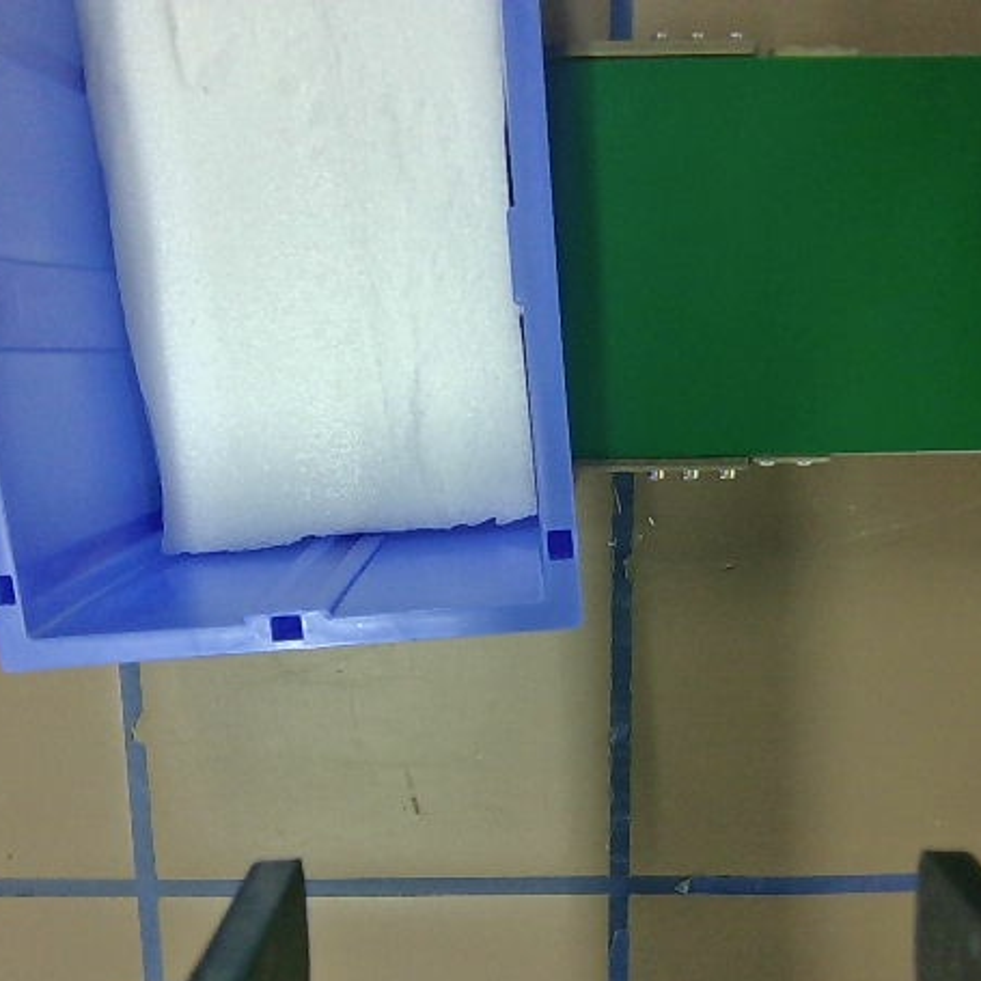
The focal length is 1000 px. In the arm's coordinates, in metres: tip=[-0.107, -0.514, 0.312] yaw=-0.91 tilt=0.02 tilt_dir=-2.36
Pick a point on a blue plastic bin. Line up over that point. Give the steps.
Blue plastic bin: at (85, 591)
Going straight down, the gripper lands at: (565, 622)
Error right in the picture ≈ -0.178 m
Error up in the picture ≈ 0.005 m
Picture right, in the arm's axes = (cos(yaw), sin(yaw)) = (cos(-0.91), sin(-0.91)) = (0.614, -0.790)
Picture up, in the arm's axes = (-sin(yaw), cos(yaw)) = (0.790, 0.614)
Move = error right * picture right + error up * picture up = -0.178 * (0.614, -0.790) + 0.005 * (0.790, 0.614) = (-0.105, 0.144) m
New position = tip + move = (-0.107, -0.514) + (-0.105, 0.144) = (-0.212, -0.370) m
Length of the move = sqrt((-0.105)^2 + 0.144^2) = 0.178 m
Lined up already (within 0.02 m)? 0.178 >= 0.02, so no
